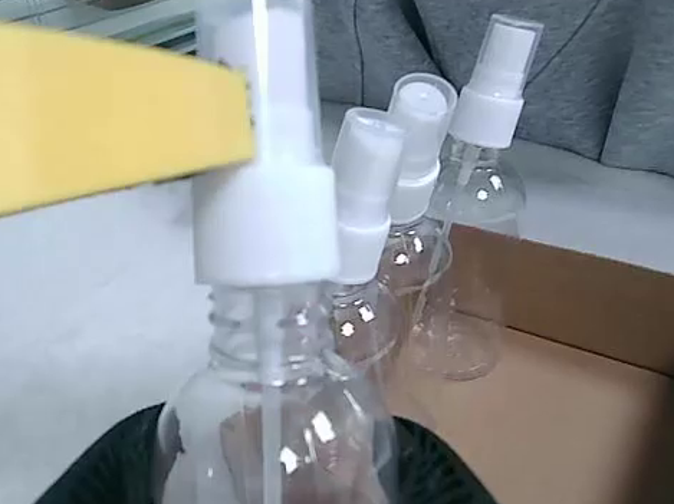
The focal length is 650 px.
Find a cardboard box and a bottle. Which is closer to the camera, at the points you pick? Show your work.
Cardboard box: pixel (595, 431), depth ≈ 28.6 cm
Bottle: pixel (454, 339), depth ≈ 31.9 cm
Comparison: 28.6 < 31.9
Closer to the camera: cardboard box
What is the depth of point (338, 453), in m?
0.108
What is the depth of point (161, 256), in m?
0.392
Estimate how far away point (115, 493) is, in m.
0.103
